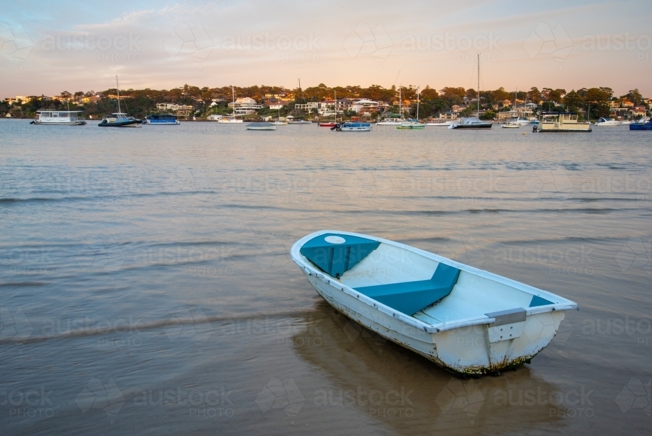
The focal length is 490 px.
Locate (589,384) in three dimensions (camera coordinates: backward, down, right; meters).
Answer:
(-4.75, 1.62, 2.56)

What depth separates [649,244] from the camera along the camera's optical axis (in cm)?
952

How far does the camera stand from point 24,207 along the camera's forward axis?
513 inches

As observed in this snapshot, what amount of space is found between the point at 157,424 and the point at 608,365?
4.48 meters

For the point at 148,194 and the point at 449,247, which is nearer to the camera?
the point at 449,247

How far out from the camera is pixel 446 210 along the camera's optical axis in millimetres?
13172

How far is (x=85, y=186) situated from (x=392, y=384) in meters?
15.1

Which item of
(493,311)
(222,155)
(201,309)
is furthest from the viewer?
(222,155)

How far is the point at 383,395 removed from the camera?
456cm

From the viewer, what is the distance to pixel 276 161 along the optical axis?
90.2 feet

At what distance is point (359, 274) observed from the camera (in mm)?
6746

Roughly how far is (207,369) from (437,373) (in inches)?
91.5

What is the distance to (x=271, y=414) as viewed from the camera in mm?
4262

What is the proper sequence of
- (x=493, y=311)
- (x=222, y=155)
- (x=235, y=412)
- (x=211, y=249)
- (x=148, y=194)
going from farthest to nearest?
(x=222, y=155)
(x=148, y=194)
(x=211, y=249)
(x=493, y=311)
(x=235, y=412)

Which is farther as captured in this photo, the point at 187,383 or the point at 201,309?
the point at 201,309

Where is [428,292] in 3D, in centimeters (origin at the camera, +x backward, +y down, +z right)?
(-561, 85, 117)

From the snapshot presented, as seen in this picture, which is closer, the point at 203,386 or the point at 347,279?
the point at 203,386

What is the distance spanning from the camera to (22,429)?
4.01 metres

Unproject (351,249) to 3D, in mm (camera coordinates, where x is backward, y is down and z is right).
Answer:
(-6852, 445, 362)

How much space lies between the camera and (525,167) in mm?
24172

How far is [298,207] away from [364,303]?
8468mm

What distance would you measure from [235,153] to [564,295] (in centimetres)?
2845

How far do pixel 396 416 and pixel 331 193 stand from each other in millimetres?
11890
